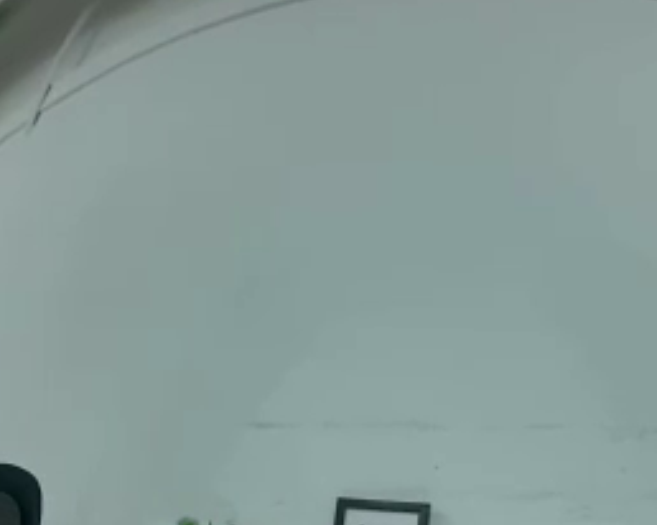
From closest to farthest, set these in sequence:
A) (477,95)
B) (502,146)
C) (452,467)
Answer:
(452,467) < (502,146) < (477,95)

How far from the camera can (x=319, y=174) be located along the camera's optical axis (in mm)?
811

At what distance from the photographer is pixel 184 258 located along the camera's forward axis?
2.840ft

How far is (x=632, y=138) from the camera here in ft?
2.02

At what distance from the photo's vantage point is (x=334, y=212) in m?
0.76

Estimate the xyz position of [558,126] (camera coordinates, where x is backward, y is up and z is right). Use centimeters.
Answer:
(-67.6, 28.9, 40.2)

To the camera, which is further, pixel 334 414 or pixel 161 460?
pixel 161 460

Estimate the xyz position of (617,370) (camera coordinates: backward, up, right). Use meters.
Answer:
(-0.454, -0.135, 0.425)

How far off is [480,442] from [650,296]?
1.222ft

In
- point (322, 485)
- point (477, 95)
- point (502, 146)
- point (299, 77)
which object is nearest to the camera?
point (322, 485)

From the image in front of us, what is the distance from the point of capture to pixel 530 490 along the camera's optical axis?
0.43 metres

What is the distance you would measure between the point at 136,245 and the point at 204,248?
0.22 metres

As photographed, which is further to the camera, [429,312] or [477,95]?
[477,95]

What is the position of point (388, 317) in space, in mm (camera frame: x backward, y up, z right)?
(-633, -86, 94)

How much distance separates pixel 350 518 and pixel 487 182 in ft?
2.01

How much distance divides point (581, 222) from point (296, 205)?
51.7 cm

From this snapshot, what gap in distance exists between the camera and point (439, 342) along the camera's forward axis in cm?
58.2

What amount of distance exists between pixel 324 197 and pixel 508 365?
1.507ft

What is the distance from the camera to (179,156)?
39.82 inches

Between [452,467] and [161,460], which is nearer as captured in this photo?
[452,467]

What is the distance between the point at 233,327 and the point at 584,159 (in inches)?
27.76

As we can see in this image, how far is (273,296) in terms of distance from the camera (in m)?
0.73

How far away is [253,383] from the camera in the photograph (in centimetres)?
68.4
